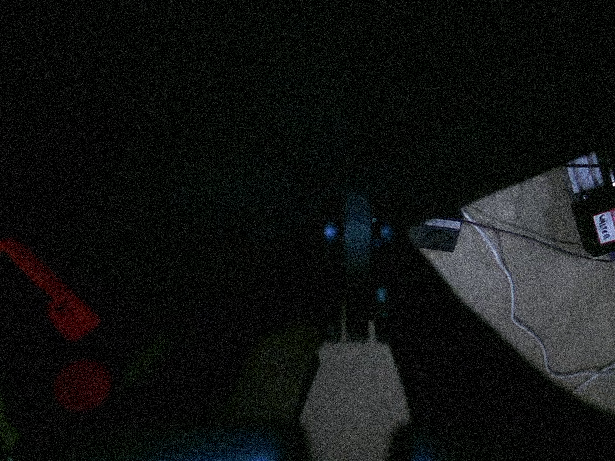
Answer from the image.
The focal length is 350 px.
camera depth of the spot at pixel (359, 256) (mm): 90
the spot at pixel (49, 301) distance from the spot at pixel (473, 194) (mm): 191
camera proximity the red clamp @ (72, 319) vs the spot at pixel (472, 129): spot at pixel (472, 129)
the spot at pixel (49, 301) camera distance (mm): 175
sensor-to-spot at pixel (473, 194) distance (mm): 116
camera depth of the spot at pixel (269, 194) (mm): 136
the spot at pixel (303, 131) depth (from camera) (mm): 124
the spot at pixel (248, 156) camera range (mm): 133
